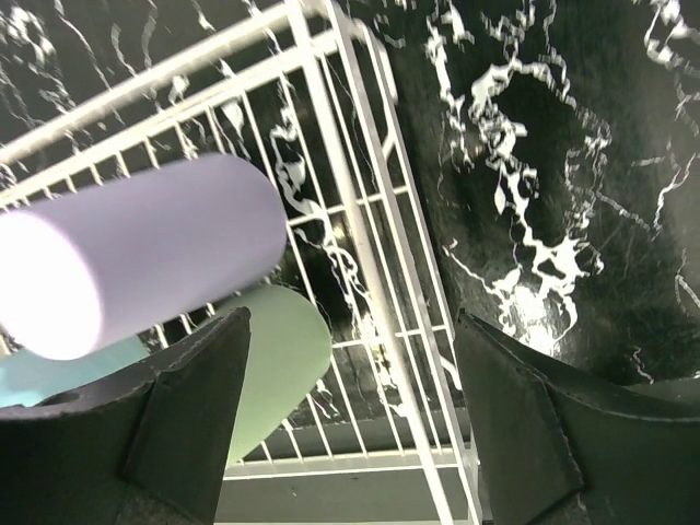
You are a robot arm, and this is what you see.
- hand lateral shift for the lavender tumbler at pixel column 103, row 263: 8.9 centimetres to the left
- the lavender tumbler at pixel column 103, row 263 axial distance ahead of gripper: 1.9 centimetres
